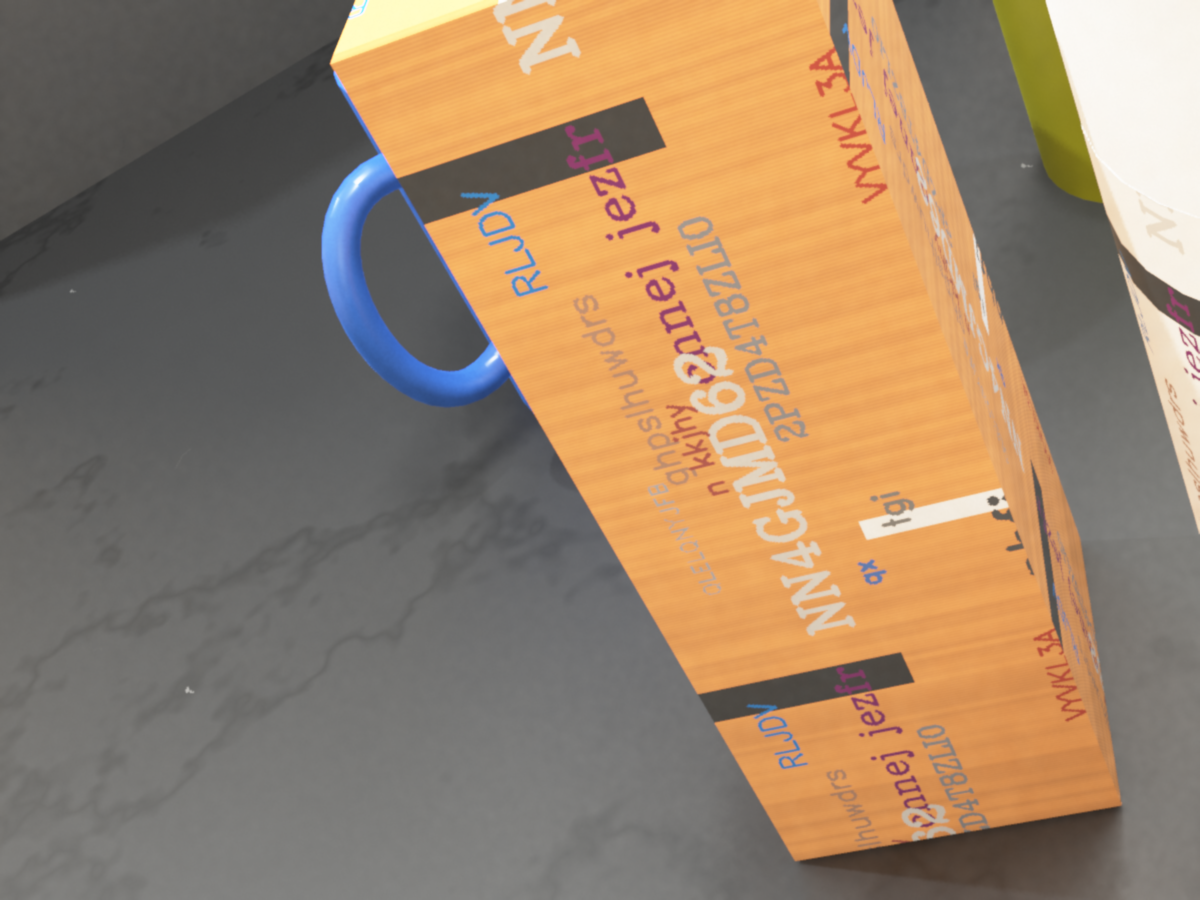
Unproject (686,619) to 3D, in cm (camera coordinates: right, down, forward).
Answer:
(1.6, 3.0, 31.5)

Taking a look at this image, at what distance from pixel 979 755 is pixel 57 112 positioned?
573 millimetres

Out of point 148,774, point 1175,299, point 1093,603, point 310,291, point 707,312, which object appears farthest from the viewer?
point 310,291

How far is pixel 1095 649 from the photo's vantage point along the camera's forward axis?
36.5cm

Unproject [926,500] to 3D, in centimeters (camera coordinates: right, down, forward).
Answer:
(5.4, 0.8, 29.1)

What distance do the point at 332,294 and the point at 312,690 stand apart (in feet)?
0.34

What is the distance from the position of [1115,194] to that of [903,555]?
8.9cm

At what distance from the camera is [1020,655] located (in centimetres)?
31.3

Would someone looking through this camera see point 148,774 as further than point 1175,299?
Yes

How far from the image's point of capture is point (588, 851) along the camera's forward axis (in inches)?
15.22

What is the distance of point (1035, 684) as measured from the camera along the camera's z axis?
31.8 cm

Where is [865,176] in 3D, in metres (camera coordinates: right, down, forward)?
(0.038, -0.039, 0.250)

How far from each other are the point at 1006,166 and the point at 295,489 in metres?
0.23

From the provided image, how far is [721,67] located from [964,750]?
15.2 centimetres

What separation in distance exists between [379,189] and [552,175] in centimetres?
20.3

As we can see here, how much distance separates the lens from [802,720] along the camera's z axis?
1.086 feet

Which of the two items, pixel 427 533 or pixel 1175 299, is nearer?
pixel 1175 299

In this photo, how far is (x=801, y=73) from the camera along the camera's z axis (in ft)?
0.79

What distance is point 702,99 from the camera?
244mm

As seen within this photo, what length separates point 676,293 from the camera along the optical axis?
26.7 cm

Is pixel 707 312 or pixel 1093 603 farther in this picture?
pixel 1093 603

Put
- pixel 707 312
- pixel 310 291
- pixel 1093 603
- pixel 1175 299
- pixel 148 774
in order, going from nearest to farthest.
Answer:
pixel 1175 299
pixel 707 312
pixel 1093 603
pixel 148 774
pixel 310 291

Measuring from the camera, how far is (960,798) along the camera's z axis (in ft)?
1.12
